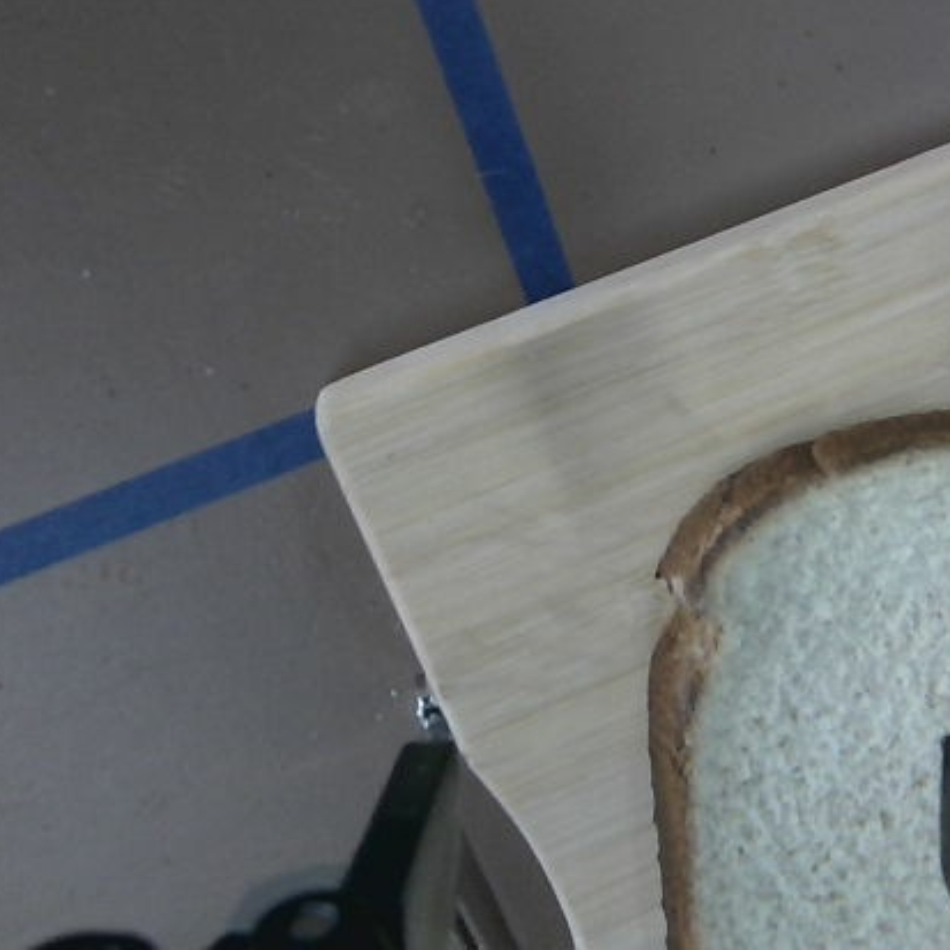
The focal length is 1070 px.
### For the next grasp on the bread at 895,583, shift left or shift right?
right

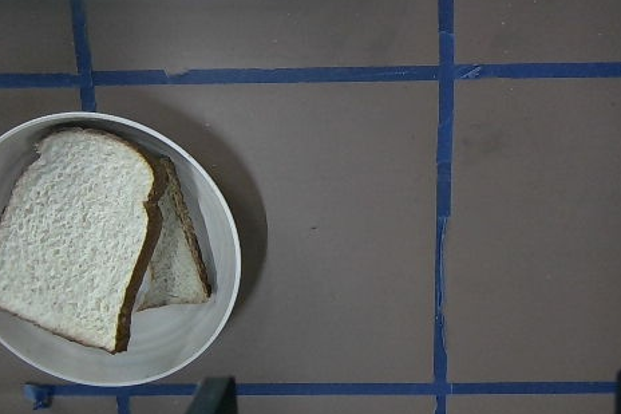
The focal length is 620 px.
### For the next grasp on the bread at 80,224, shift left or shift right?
left

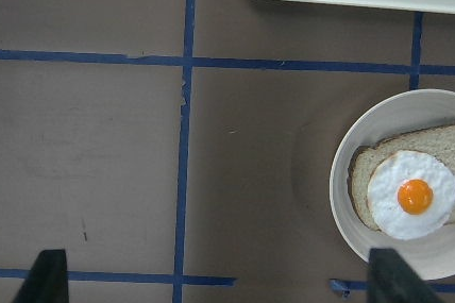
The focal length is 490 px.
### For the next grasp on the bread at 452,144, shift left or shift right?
right

